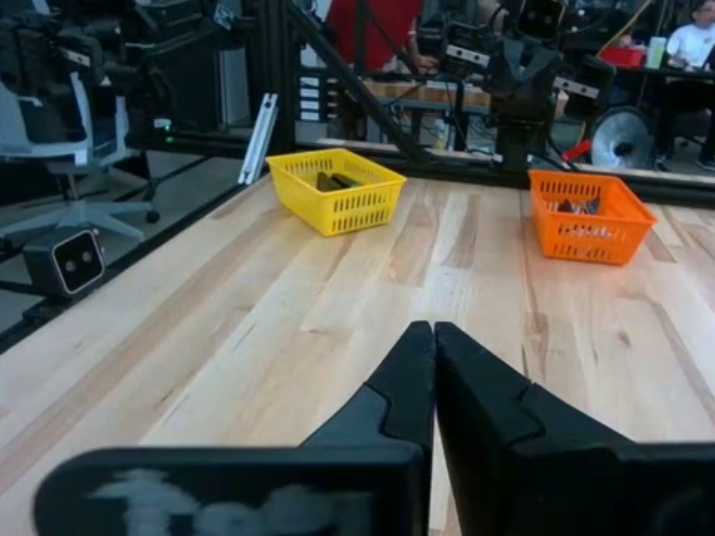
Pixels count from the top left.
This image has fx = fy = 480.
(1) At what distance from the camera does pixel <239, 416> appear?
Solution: Depth: 305 mm.
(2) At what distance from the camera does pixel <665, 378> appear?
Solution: Depth: 333 mm.
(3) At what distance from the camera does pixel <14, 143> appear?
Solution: Depth: 2105 mm.
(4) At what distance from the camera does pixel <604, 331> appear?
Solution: Depth: 384 mm.
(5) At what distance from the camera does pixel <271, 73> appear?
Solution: Depth: 732 mm.
